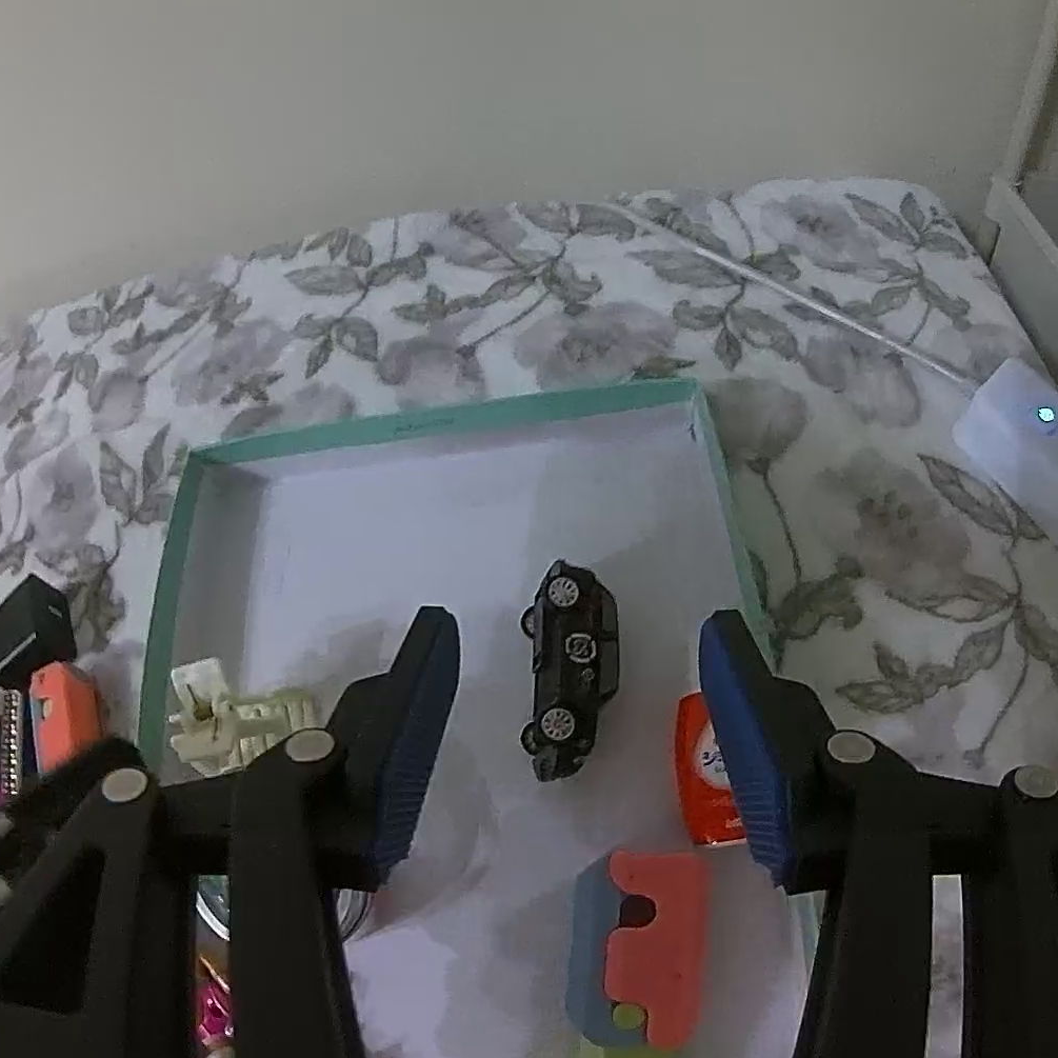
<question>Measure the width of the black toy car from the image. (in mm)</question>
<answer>About 28 mm.</answer>
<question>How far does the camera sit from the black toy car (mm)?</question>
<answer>About 203 mm.</answer>
